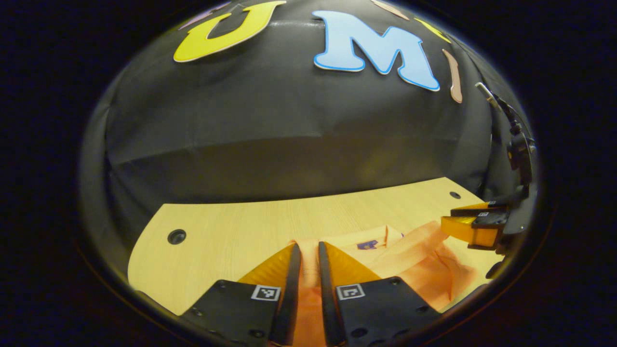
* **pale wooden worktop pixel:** (231,226)
